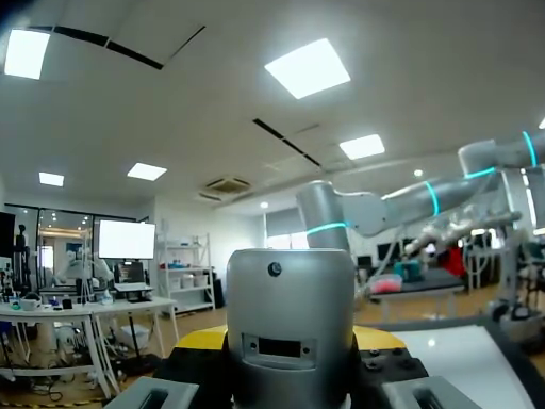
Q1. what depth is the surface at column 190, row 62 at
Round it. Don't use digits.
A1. One hundred fifty-eight centimetres.

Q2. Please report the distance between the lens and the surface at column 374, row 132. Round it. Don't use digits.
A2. Two hundred eighty-four centimetres.

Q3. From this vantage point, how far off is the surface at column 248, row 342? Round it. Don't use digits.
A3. Seven centimetres.

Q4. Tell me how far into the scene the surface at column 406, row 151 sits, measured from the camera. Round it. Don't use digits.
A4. Three hundred thirty centimetres.

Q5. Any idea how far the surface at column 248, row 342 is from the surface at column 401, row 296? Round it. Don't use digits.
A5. One hundred fifty-seven centimetres.

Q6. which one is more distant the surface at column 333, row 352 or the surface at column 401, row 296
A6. The surface at column 401, row 296.

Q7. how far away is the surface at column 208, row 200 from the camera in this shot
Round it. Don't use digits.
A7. Five hundred thirty-nine centimetres.

